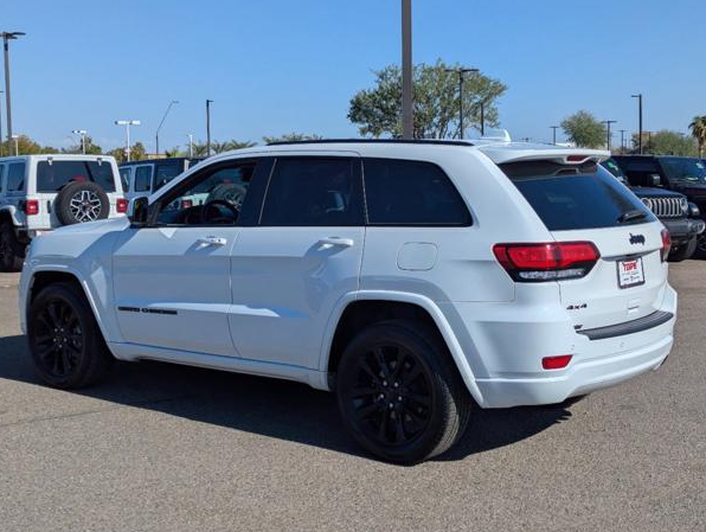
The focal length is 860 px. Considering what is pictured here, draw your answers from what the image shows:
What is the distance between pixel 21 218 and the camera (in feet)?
47.9

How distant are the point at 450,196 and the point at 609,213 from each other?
95 centimetres

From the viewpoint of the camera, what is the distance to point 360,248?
489 centimetres

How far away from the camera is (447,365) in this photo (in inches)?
183

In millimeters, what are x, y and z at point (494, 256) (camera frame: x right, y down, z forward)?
(736, -49, 4471)

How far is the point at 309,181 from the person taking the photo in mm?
5334

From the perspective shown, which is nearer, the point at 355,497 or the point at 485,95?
the point at 355,497

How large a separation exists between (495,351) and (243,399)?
2417 millimetres

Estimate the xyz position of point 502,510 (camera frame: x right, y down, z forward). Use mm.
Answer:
(727, 1183, 4178)

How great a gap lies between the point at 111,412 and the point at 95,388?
724 millimetres

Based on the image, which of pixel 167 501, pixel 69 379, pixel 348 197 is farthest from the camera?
pixel 69 379

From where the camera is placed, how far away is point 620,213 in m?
4.99

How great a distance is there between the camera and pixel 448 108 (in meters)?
50.6

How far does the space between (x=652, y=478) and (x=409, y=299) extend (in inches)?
62.9

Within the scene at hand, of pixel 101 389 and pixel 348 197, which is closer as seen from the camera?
pixel 348 197

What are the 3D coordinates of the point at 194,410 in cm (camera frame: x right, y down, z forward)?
(-110, 101, 598)

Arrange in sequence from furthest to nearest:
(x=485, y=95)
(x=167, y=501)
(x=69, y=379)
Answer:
(x=485, y=95), (x=69, y=379), (x=167, y=501)

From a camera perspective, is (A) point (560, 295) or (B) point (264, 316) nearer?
(A) point (560, 295)

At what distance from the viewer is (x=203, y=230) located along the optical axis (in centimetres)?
566

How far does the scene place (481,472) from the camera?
15.5 ft

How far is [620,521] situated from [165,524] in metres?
2.13

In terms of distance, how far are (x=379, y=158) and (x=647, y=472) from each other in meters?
2.30

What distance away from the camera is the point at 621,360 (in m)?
4.68
